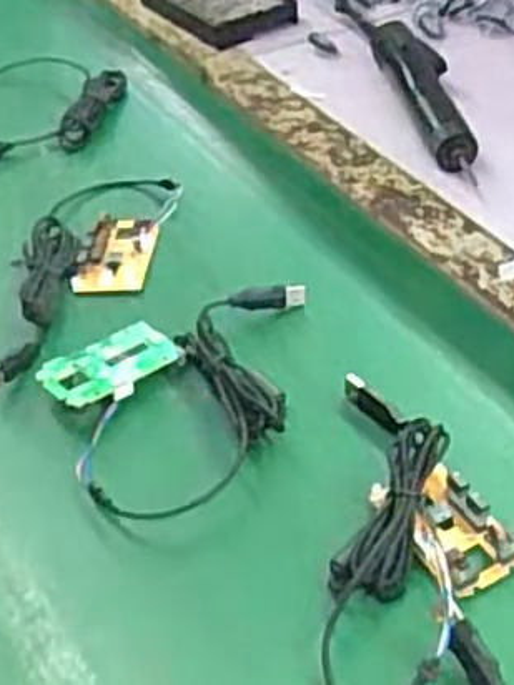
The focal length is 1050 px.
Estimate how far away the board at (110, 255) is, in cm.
71.2
